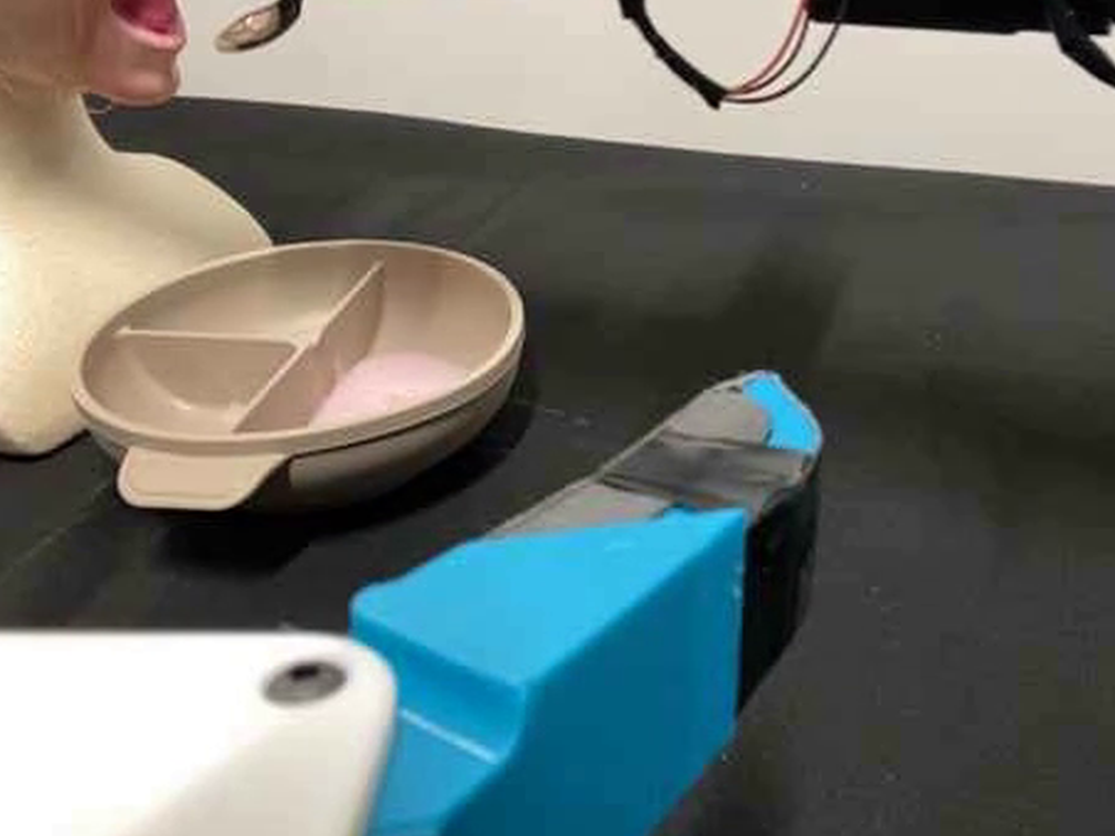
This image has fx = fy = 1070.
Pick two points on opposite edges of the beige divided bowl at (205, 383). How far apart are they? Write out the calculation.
True size ≈ 15.4 cm
Edges: (77, 381), (513, 370)
Apparent size = sqrt((513 - 77)^2 + (381 - 370)^2) = 436 px
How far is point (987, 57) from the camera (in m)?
0.654
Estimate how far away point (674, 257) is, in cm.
57.0
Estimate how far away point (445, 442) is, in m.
0.383
